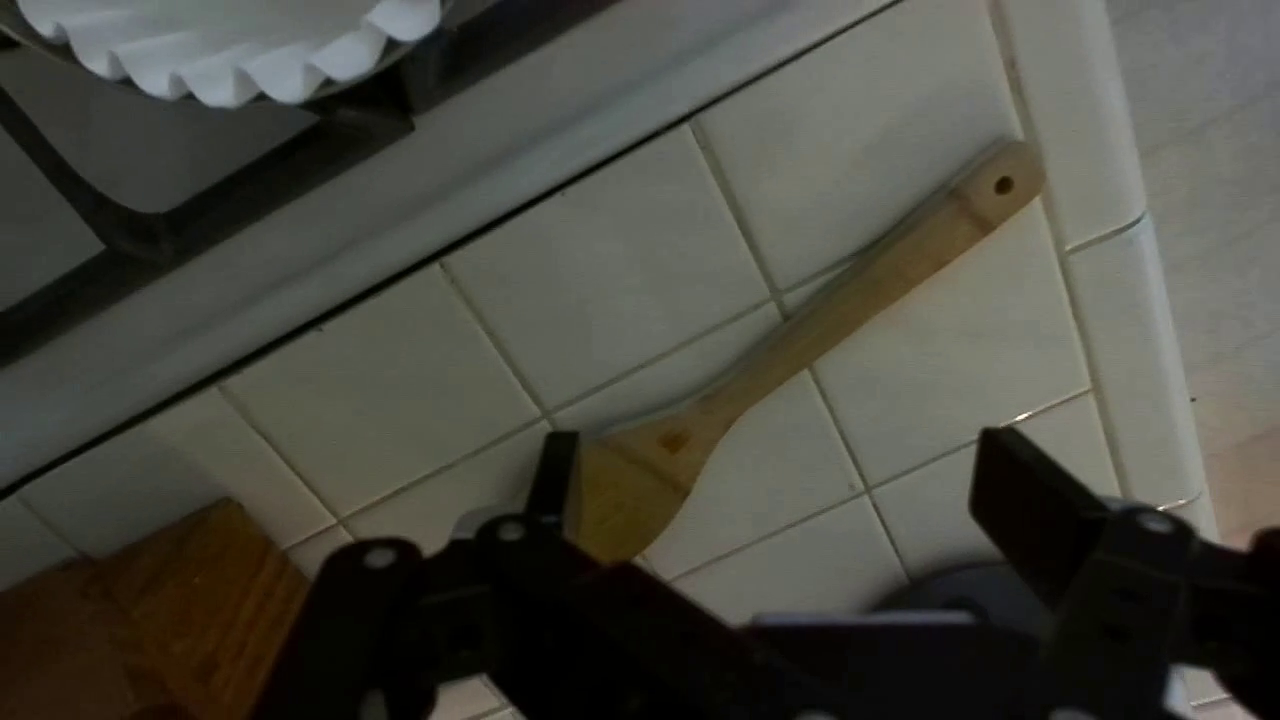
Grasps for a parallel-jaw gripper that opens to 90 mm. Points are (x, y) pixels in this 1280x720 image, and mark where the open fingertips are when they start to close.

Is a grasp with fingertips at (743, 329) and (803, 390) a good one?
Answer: Yes

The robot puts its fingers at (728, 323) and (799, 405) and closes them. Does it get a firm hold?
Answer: Yes

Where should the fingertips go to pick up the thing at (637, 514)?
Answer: [[751, 320], [817, 381]]

